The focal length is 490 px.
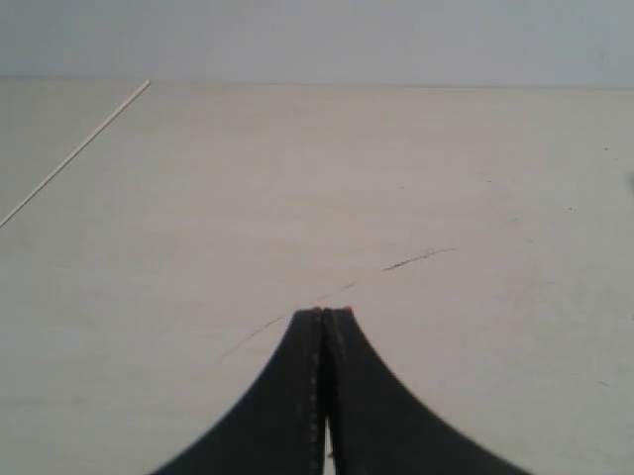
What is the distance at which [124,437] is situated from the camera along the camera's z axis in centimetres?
27.8

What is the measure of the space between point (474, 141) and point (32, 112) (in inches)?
21.84

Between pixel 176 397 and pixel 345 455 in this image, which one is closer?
pixel 345 455

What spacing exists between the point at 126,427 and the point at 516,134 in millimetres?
474

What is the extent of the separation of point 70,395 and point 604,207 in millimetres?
441

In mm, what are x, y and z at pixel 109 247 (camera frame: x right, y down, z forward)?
(-174, 28, 415)

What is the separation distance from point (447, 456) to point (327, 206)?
15.42 inches

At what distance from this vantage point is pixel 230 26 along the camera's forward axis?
0.642m

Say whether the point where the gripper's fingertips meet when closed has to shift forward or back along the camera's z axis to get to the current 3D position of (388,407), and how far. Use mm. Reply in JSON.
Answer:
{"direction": "back", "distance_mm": 45}

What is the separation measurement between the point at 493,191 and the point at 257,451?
1.429 feet

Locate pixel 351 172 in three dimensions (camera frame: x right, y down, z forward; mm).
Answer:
(37, -44, 496)

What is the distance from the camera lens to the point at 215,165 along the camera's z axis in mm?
518

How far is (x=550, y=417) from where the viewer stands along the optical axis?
0.279 metres

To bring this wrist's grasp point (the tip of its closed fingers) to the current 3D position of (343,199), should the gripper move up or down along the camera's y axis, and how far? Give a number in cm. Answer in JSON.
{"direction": "up", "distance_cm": 4.7}

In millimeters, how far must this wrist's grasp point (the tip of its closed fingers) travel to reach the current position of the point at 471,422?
199

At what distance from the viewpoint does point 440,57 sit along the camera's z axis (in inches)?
25.00

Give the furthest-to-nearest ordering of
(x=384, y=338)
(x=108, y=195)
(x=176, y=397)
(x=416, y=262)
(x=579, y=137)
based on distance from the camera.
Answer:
(x=579, y=137) > (x=108, y=195) > (x=416, y=262) > (x=384, y=338) > (x=176, y=397)

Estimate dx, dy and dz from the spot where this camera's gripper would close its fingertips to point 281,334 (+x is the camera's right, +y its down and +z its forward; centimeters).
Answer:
(-2.4, 5.0, 21.3)

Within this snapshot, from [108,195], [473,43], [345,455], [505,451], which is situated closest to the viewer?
[345,455]

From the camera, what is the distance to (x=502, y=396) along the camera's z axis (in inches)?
11.42

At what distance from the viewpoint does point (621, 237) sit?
399mm

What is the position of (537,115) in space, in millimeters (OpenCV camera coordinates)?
(263, -118, 582)

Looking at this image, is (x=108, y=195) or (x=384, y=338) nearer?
(x=384, y=338)

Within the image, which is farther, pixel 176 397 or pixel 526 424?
pixel 176 397

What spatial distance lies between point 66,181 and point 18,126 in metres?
0.174

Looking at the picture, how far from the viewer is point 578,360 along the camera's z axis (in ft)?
1.008

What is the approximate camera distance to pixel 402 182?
0.477m
